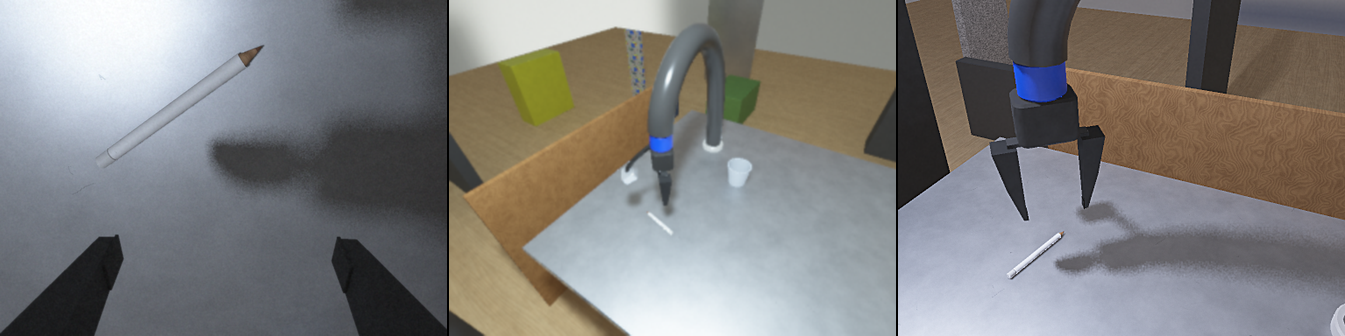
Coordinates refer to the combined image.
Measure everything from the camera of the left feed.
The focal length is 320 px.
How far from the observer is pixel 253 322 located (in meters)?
0.299

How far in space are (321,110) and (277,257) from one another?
12.5cm

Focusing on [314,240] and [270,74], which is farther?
[314,240]

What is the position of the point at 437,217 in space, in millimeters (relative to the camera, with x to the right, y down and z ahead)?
(159, 37, 236)

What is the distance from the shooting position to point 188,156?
0.212m

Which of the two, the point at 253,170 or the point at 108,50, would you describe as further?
the point at 253,170

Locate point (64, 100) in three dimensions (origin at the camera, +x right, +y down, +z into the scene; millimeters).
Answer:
(-97, -41, 194)

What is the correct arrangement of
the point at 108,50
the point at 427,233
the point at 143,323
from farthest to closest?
the point at 143,323 > the point at 427,233 > the point at 108,50

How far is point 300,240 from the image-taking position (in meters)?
0.248

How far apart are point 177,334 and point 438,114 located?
0.287m

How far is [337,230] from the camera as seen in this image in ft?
0.796

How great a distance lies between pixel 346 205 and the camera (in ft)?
0.758

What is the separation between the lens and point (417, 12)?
16.9 cm

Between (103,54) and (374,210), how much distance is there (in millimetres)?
210

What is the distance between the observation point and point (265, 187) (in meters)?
0.224

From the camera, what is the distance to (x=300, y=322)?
0.975ft

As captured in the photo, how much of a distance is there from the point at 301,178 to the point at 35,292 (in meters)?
0.250
